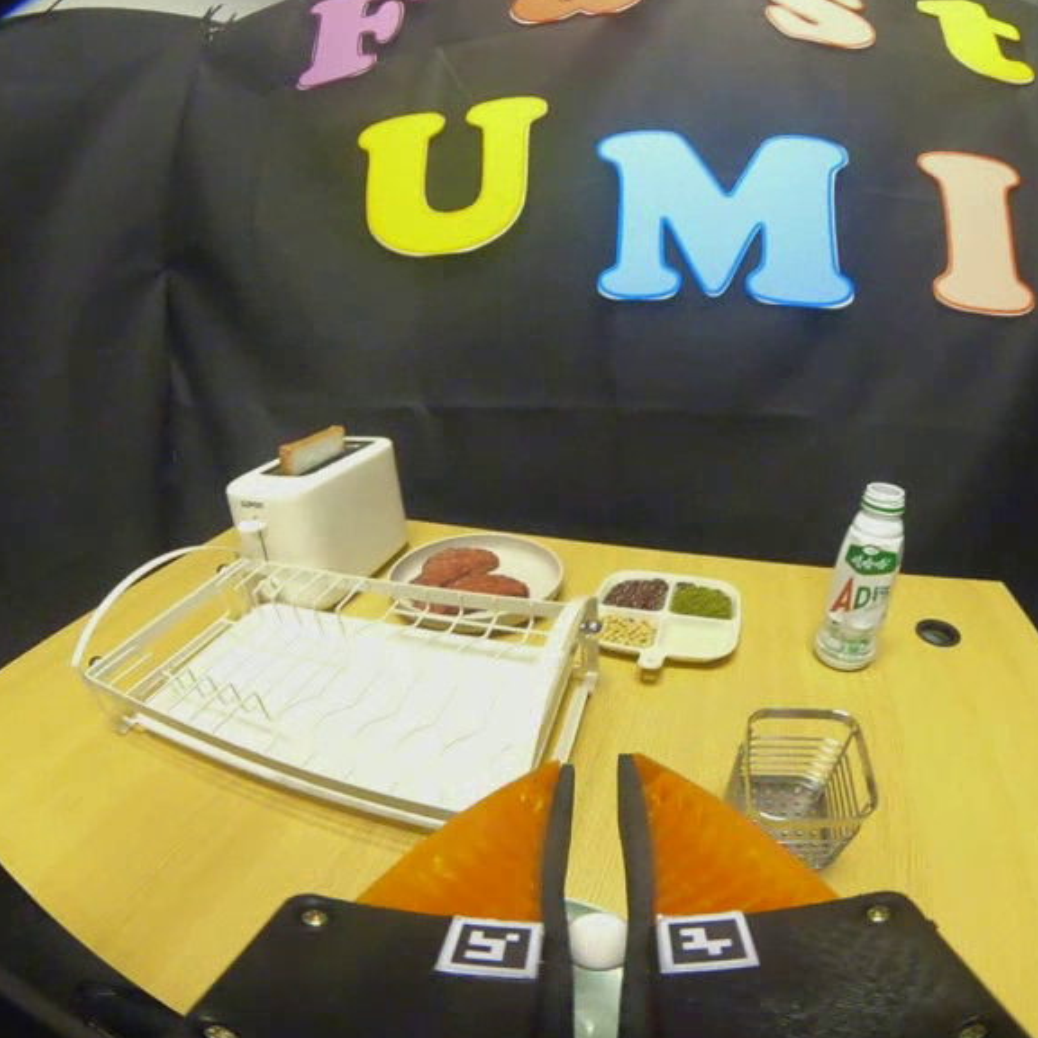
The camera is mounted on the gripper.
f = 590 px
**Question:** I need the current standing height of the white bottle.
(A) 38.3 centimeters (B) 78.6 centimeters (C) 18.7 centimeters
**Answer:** C

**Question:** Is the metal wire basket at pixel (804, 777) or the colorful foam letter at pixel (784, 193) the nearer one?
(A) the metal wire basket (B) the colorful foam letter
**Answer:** A

